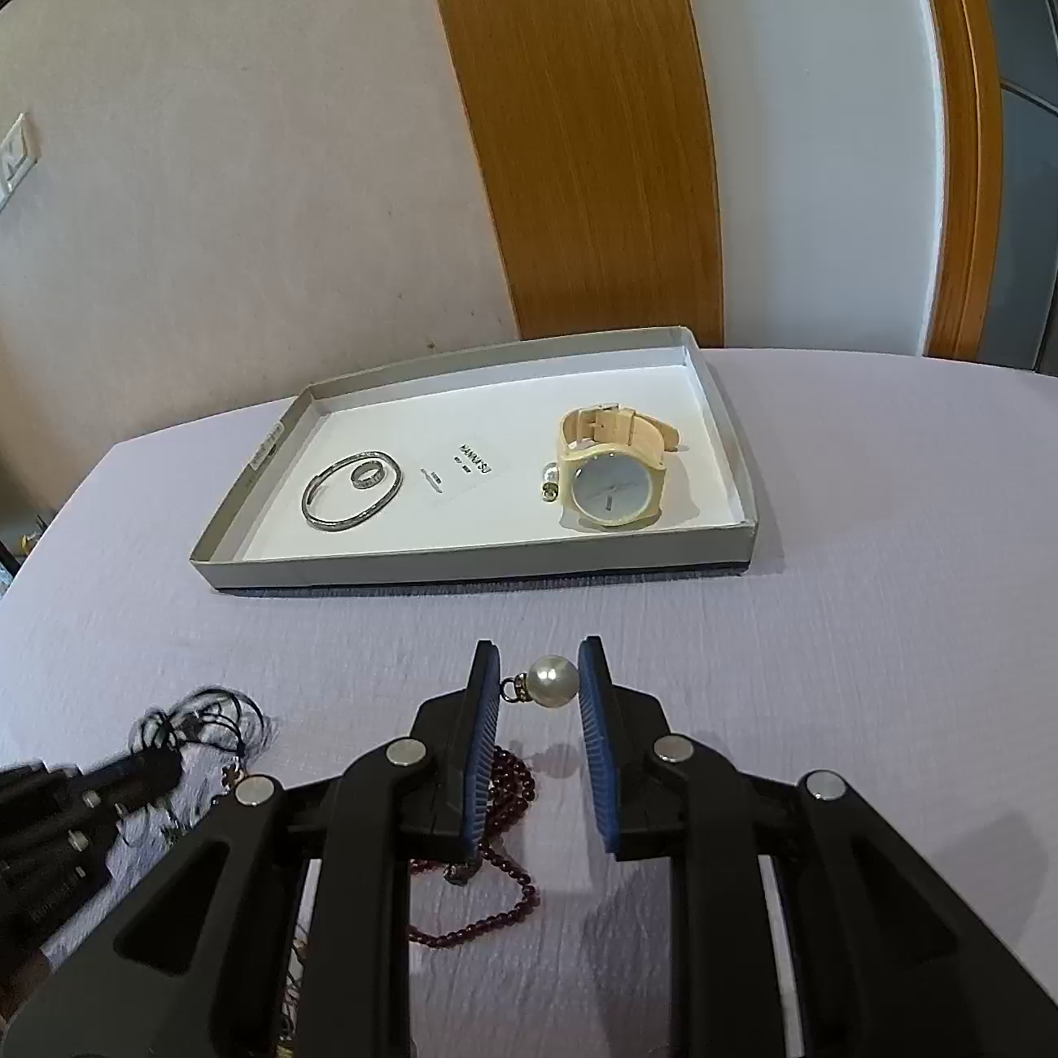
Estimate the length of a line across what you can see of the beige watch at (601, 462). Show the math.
True size ≈ 4.9 cm
Endpoints: (557, 450), (663, 480)
Apparent size = √((663 - 557)² + (480 - 450)²) = 110 px
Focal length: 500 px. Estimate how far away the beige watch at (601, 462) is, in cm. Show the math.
Distance = focal length · true size / apparent size = 500 · 4.9 / 110 = 22.3 cm
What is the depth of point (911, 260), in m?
0.277
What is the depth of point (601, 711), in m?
0.091
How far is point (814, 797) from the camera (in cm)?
6.2
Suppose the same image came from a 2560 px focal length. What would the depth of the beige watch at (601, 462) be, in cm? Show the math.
Distance = focal length · true size / apparent size = 2560 · 4.9 / 110 = 114.0 cm
